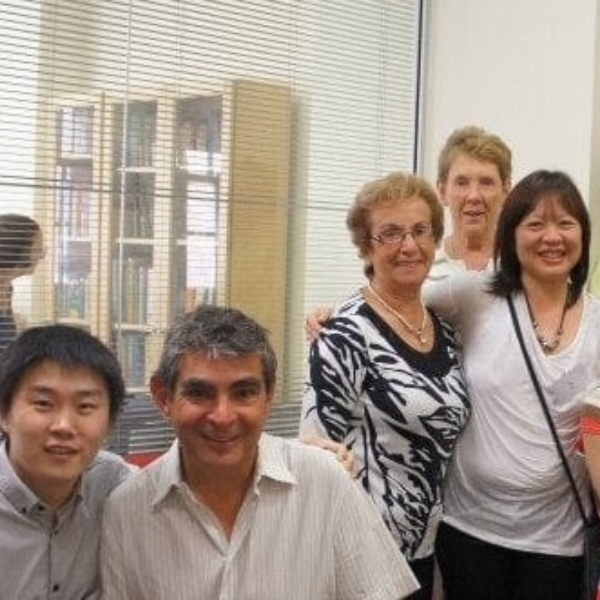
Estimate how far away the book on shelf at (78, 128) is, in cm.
363.3
